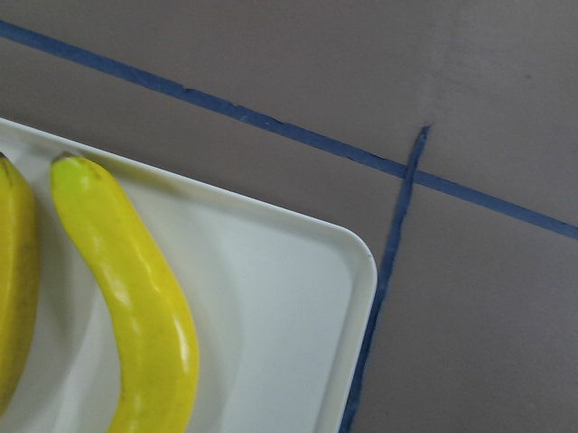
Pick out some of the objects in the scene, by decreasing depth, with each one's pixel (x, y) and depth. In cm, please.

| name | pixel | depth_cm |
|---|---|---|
| blue tape | [489, 201] | 30.6 |
| blue tape | [405, 191] | 29.2 |
| white plastic tray | [281, 299] | 26.3 |
| blue tape | [25, 37] | 25.0 |
| yellow banana | [153, 325] | 21.2 |
| yellow banana | [19, 234] | 20.7 |

